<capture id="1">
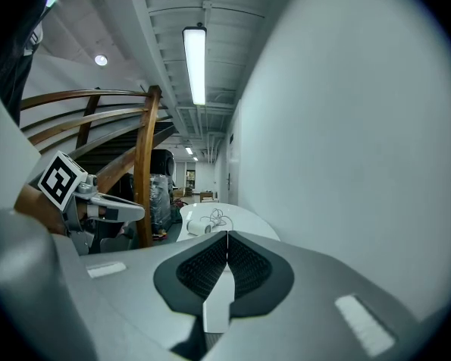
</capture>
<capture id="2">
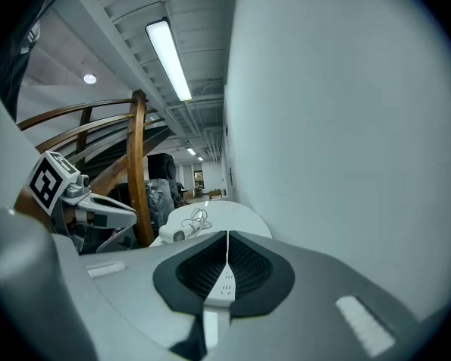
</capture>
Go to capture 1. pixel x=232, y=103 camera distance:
1866 mm
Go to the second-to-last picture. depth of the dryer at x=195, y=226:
522 mm
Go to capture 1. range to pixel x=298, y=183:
444 mm
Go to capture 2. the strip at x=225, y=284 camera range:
197 mm
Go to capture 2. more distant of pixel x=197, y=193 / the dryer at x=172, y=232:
Pixel x=197, y=193
